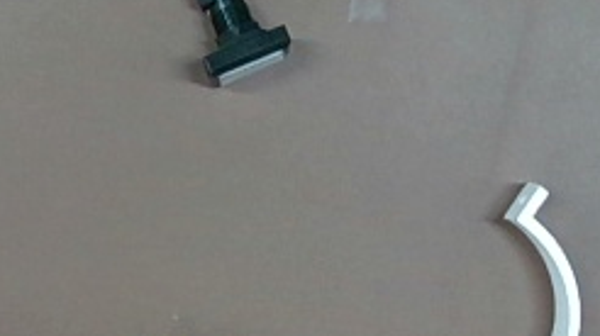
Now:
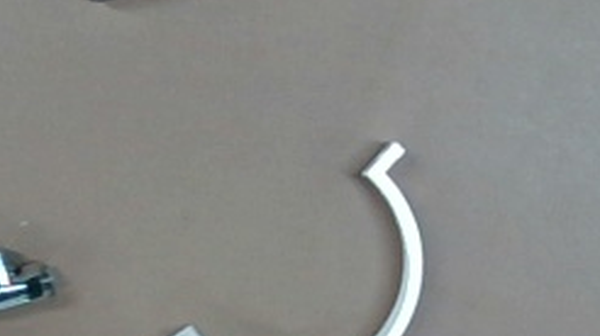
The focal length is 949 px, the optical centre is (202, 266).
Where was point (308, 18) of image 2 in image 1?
[432, 74]
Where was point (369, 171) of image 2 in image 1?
[512, 215]
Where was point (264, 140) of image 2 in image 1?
[404, 199]
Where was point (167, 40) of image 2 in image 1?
[295, 116]
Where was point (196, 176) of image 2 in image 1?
[341, 245]
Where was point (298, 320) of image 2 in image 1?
out of view
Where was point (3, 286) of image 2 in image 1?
out of view
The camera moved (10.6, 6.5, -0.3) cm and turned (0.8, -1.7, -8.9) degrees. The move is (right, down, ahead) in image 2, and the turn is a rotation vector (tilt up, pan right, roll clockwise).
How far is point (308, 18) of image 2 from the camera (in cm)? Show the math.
In image 1: (432, 74)
Lens distortion: small
With the camera's turn undone = (432, 74) rotated by (-0.8, 1.7, 8.9) degrees = (487, 126)
Shift in x = 487 - 308 = 179 px
Pixels from centre = 487 - 202 = 285 px
Depth = (focal length · move right - pixels from centre · move ahead) / shift = (949 · 10.6 - 285 · (-0.3)) / 179 = (10059.4 - (-85.5)) / 179 = 10144.9 / 179 = 56.7 cm
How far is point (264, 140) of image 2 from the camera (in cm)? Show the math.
In image 1: (404, 199)
Lens distortion: small
With the camera's turn undone = (404, 199) rotated by (-0.8, 1.7, 8.9) degrees = (440, 246)
Shift in x = 440 - 264 = 176 px
Pixels from centre = 440 - 202 = 238 px
Depth = (focal length · move right - pixels from centre · move ahead) / shift = (949 · 10.6 - 238 · (-0.3)) / 176 = (10059.4 - (-71.4)) / 176 = 10130.8 / 176 = 57.6 cm
